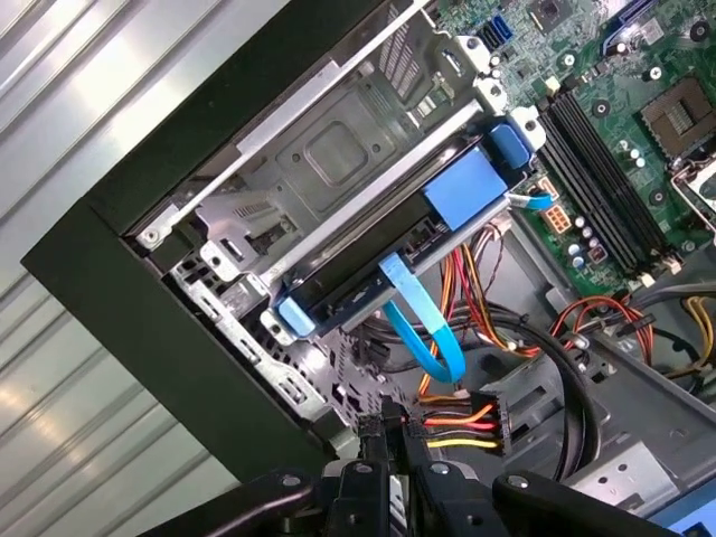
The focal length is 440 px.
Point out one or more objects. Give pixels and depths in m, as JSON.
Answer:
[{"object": "disk", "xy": [368, 260], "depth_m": 0.178}]

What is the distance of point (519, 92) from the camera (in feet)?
0.952

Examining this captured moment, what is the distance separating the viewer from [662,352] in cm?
34.4

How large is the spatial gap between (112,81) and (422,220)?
0.860 ft

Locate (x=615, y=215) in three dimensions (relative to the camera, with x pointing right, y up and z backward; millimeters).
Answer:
(181, 41, -308)

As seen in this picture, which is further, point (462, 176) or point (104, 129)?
point (104, 129)

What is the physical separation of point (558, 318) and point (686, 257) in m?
0.110

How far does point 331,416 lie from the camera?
179 mm

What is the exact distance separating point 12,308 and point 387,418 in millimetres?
337

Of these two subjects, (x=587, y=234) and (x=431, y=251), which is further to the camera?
(x=587, y=234)

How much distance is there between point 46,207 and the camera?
32.6cm

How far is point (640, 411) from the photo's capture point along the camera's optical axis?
0.240 metres

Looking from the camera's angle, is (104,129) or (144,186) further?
(104,129)

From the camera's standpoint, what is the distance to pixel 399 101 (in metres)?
0.295

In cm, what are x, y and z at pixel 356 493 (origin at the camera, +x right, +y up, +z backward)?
(0.0, -4.8, -9.5)

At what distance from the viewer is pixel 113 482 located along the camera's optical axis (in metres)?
0.376

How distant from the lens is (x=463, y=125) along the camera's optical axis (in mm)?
169

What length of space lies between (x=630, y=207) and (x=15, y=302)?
1.516 feet
